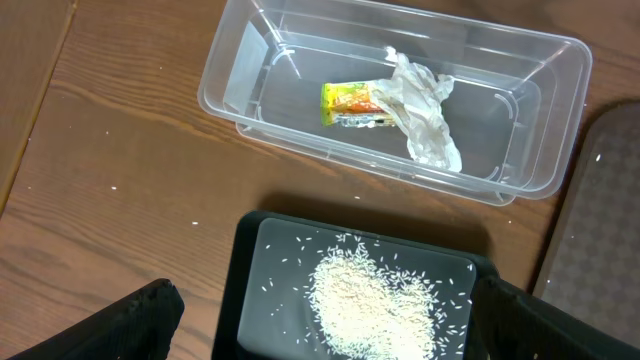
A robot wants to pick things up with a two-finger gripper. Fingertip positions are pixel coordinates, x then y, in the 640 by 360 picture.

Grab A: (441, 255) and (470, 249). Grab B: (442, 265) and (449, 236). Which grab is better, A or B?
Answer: B

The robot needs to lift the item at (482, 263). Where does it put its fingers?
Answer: [[451, 264], [458, 239]]

